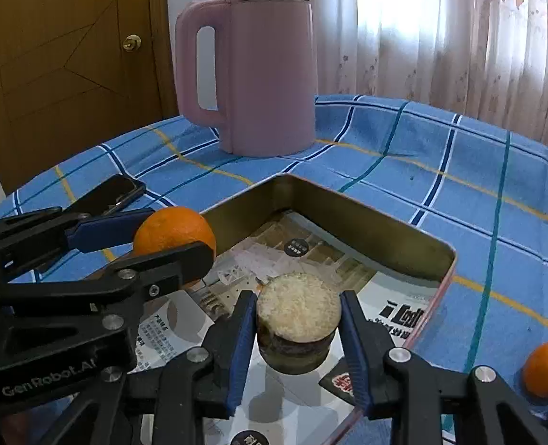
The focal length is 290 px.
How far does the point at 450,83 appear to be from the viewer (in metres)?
1.03

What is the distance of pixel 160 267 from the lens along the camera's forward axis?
0.11 m

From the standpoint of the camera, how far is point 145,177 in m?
0.34

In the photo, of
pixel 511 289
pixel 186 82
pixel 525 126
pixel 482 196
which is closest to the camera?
pixel 511 289

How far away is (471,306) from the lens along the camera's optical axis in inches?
6.30

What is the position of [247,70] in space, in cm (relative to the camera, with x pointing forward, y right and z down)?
(31.3, -3.4, -17.9)

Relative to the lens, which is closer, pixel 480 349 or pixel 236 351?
pixel 236 351

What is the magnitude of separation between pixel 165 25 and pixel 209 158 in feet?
2.48

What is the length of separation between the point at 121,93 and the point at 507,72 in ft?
6.04

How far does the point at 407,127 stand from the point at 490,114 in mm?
1372

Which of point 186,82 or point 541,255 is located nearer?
point 541,255

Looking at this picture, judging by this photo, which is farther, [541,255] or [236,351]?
[541,255]

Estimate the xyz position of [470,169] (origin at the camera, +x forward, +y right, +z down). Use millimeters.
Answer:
(286, 232, -63)

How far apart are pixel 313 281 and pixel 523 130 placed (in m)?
2.08

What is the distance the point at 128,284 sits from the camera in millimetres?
92

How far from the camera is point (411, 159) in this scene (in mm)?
325

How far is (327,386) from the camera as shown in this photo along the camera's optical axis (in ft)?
0.44

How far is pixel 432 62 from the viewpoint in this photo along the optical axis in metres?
0.99

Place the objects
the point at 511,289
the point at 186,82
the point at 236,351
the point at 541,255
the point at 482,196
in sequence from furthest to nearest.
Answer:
the point at 186,82
the point at 482,196
the point at 541,255
the point at 511,289
the point at 236,351

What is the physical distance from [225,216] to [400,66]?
44.42 inches

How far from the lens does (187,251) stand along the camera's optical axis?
0.12 meters

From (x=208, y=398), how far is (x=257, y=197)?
6.66 inches

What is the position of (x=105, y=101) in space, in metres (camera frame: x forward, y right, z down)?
(0.815, -0.582, -0.407)
